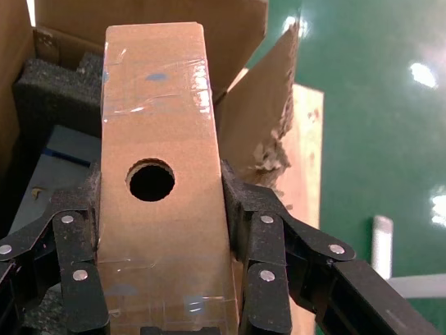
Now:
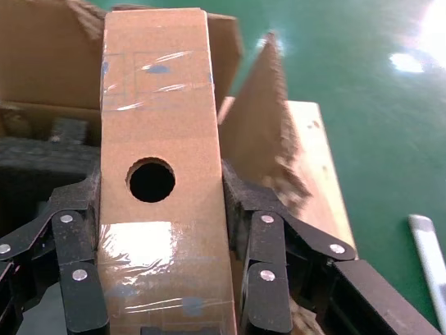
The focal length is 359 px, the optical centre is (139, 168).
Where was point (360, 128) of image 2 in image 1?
[357, 127]
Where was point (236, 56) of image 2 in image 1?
[261, 35]
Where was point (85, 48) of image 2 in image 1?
out of view
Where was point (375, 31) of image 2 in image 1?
[401, 35]
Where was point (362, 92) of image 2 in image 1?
[370, 93]
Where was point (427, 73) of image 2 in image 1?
[436, 89]
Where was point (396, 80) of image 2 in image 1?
[405, 90]
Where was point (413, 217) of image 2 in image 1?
[378, 218]
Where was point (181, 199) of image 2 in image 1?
moved
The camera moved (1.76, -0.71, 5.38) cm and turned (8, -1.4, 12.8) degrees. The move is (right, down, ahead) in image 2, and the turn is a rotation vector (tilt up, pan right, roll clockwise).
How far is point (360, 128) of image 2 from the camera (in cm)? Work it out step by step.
Same point in image 1: (357, 127)
Lens distortion: small
With the camera's turn undone = (357, 127) rotated by (-8, 1.4, -12.8) degrees = (357, 129)
Shift in x = 357 - 360 = -3 px, too small to triangulate
Depth ≈ 138.2 cm
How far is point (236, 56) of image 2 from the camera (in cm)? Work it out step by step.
Same point in image 1: (261, 35)
Lens distortion: small
With the camera's turn undone = (261, 35) rotated by (-8, 1.4, -12.8) degrees = (239, 65)
Shift in y = 65 - 56 = 9 px, too small to triangulate
Depth ≈ 34.8 cm
